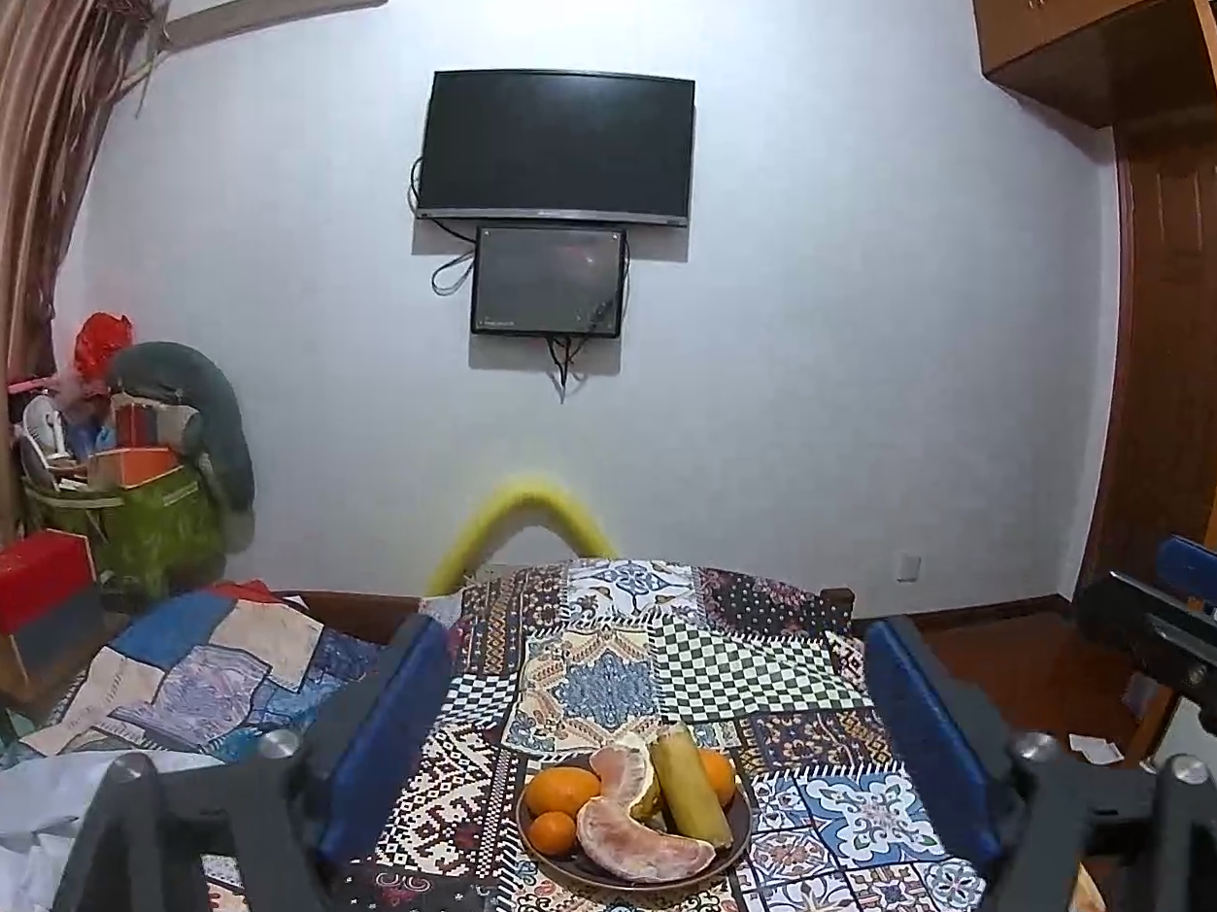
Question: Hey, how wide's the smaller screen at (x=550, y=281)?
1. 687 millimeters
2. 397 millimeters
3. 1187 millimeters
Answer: 2

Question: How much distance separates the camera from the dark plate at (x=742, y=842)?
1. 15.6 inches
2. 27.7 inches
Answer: 1

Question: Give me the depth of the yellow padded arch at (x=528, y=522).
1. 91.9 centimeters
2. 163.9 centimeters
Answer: 2

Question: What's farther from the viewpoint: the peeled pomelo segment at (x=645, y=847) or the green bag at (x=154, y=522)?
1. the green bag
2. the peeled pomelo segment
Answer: 1

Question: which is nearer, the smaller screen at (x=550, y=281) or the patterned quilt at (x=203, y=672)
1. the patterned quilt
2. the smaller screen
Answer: 1

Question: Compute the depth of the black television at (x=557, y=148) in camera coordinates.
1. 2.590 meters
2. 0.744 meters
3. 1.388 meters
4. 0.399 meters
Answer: 3

